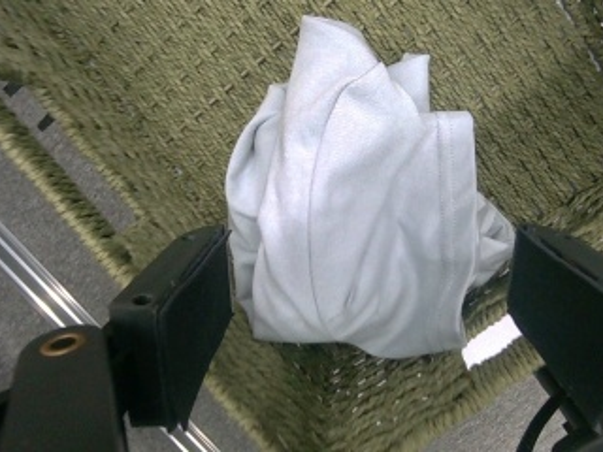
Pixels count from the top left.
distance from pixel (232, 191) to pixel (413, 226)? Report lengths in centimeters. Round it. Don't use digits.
Ten centimetres.
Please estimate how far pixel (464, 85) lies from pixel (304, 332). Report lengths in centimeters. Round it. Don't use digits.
Seventeen centimetres.
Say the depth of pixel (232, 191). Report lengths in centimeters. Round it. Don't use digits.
Twenty-three centimetres.
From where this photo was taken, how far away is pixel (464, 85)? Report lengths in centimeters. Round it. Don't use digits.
Twenty-four centimetres.
